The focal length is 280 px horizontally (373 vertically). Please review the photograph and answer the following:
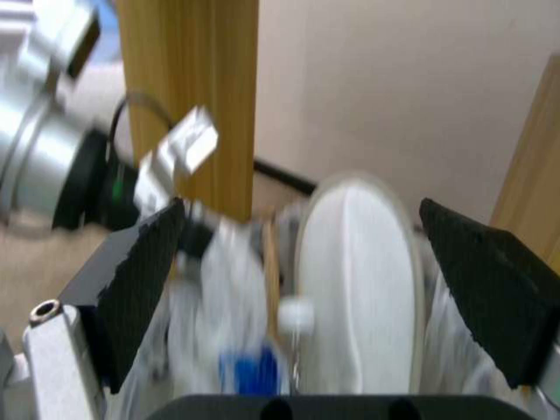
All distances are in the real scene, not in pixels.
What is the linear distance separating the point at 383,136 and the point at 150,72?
72.3cm

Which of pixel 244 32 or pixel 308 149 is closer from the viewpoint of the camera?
pixel 244 32

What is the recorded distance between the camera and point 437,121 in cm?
85.4

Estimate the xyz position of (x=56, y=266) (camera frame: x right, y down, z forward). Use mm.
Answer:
(-596, 112, 744)

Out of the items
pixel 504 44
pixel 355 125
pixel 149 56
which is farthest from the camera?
pixel 355 125

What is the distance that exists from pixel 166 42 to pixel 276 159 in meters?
0.690

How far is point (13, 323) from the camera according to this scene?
1.991ft

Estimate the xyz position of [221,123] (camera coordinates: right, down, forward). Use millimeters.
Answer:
(-159, -176, 768)

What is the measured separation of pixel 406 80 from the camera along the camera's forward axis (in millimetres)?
872

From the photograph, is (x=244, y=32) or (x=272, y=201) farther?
(x=272, y=201)

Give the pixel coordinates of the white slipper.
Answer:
[356, 291]

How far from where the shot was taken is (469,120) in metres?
0.809

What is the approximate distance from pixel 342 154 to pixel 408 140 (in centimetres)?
23.4

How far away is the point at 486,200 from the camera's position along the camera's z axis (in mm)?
834

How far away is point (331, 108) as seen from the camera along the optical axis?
1.031m

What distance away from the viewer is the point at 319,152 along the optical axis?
1104mm

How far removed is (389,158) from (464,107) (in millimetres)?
239

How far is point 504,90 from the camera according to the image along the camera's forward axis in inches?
29.46
